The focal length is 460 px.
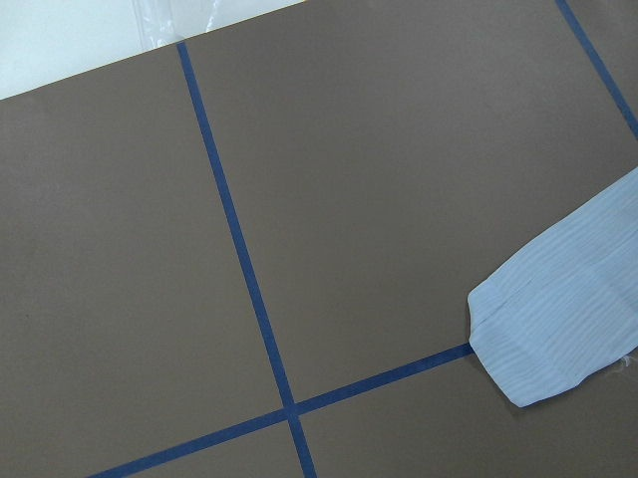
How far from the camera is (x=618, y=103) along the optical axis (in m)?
0.46

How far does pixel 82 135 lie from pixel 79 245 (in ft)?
0.39

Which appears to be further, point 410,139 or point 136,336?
point 410,139

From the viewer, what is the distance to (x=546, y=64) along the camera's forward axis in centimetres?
47.6

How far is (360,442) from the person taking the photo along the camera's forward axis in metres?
0.39

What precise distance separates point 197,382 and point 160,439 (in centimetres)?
5.6

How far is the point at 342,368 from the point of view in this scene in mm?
409

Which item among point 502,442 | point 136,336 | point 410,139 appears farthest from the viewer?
point 410,139

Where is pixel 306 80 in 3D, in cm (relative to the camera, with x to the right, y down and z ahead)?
(-1.4, -16.9, 48.4)

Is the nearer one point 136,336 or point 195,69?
point 136,336

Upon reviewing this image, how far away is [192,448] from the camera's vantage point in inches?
15.66

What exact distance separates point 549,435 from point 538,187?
0.728 feet

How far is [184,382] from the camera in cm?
41.2

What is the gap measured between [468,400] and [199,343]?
24.1cm

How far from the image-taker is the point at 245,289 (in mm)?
431

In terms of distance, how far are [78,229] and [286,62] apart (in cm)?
27.2

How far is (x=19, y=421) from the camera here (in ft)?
1.34

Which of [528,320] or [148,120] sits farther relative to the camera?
[148,120]

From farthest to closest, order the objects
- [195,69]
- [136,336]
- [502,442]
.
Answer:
[195,69] > [136,336] > [502,442]

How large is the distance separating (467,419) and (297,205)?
24.4cm

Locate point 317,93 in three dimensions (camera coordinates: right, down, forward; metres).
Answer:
(-0.002, -0.154, 0.480)

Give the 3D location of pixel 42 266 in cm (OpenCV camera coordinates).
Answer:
(-26.7, 2.4, 44.6)

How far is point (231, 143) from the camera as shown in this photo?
18.49 inches
